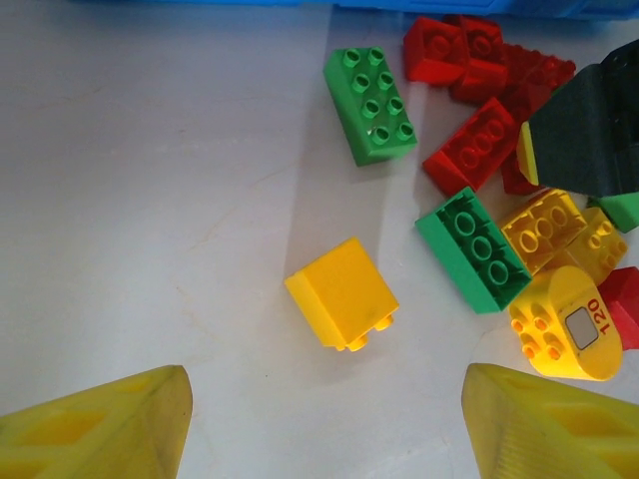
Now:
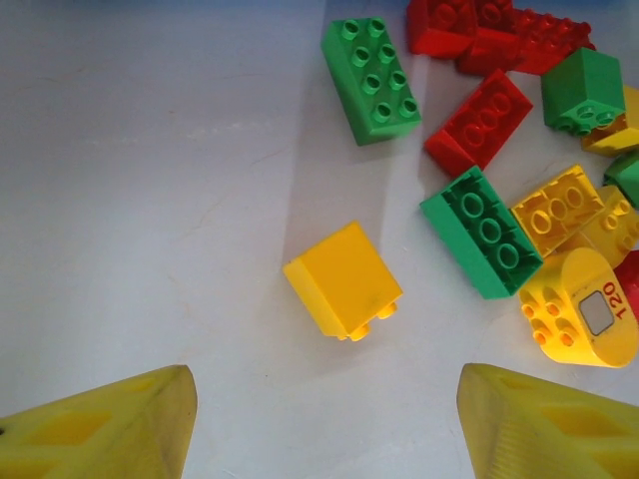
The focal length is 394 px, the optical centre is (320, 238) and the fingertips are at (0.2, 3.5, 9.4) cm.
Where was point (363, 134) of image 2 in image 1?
[363, 155]
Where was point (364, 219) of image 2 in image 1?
[363, 235]
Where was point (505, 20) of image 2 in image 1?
[495, 52]
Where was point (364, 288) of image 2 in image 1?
[363, 301]
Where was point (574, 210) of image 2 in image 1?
[559, 228]
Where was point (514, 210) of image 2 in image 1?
[504, 230]
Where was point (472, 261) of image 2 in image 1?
[465, 277]
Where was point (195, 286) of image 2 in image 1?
[200, 297]
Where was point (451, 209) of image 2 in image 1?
[444, 227]
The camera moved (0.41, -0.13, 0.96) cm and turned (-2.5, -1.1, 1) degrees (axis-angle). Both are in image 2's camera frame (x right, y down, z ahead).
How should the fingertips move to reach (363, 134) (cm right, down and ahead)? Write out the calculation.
Same point in image 1: (363, 155)
Lens distortion: small
With the camera's turn undone = (363, 155) rotated by (2.5, 1.1, -1) degrees = (370, 136)
Disparity in x = 370 − 363 = 7 px, too small to triangulate
Estimated depth ≈ 20.4 cm
Right of the camera = (x − centre x) × depth ÷ focal length = (363 − 320) × 20.4 ÷ 394 = 2.2 cm
Down from the camera = (y − centre y) × depth ÷ focal length = (134 − 238) × 20.4 ÷ 394 = -5.4 cm
From the fingertips = (right, down, depth) − fingertips = (2.2, -5.4, 20.4) − (0.2, 3.5, 9.4) = (2.0, -8.9, 11.0) cm
If I closed now, would that point be between the fingertips? no
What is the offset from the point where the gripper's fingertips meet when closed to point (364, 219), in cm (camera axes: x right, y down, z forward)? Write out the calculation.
Same point in image 1: (363, 235)
Lens distortion: small
With the camera's turn undone = (363, 235) rotated by (2.5, 1.1, -1) degrees = (371, 217)
Disparity in x = 371 − 364 = 7 px, too small to triangulate
Estimated depth ≈ 20.5 cm
Right of the camera = (x − centre x) × depth ÷ focal length = (364 − 320) × 20.5 ÷ 394 = 2.3 cm
Down from the camera = (y − centre y) × depth ÷ focal length = (219 − 238) × 20.5 ÷ 394 = -1.0 cm
From the fingertips = (right, down, depth) − fingertips = (2.3, -1.0, 20.5) − (0.2, 3.5, 9.4) = (2.1, -4.5, 11.1) cm
If I closed now, would that point be between the fingertips? no
